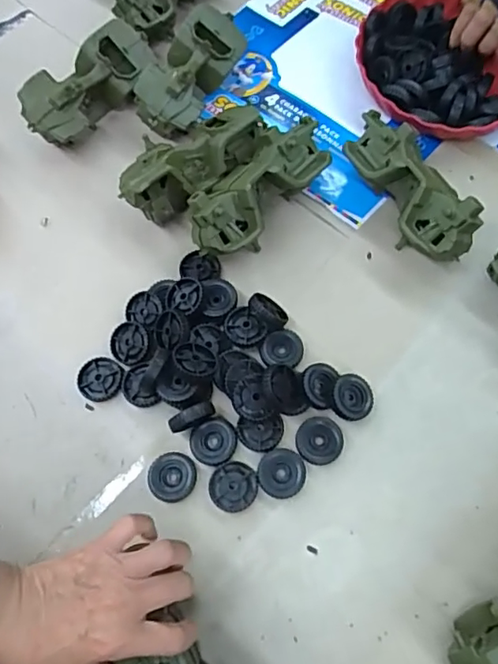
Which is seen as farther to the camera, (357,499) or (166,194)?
(166,194)

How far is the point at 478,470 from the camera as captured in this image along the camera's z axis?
0.498 m

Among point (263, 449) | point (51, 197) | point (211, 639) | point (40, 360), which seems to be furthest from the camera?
point (51, 197)

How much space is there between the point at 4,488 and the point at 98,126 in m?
0.454

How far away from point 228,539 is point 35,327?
0.302m

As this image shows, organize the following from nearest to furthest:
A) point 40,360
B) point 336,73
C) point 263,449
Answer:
point 263,449
point 40,360
point 336,73

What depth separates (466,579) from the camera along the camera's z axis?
46.1cm

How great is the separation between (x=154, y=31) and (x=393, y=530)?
28.45 inches

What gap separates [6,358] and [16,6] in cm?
58.0

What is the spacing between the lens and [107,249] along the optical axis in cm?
60.9

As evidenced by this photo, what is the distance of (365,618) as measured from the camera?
457 mm

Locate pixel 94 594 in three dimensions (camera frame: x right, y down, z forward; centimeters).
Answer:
(-10.5, 17.9, 37.2)

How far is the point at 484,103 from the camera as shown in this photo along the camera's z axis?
0.630 m

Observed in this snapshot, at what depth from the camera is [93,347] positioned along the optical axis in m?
0.558

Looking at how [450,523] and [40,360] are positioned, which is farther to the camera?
[40,360]

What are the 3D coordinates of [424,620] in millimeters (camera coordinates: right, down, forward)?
(149, 244, 454)

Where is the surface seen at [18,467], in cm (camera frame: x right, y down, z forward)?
(-22.2, 13.1, 52.6)

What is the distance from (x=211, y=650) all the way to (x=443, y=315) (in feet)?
1.269

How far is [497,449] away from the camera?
50.7 centimetres

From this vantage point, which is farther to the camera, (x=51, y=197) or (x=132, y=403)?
(x=51, y=197)

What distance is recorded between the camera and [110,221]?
631 mm

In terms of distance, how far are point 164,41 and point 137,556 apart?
70.5 cm

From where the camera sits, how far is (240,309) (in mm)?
554
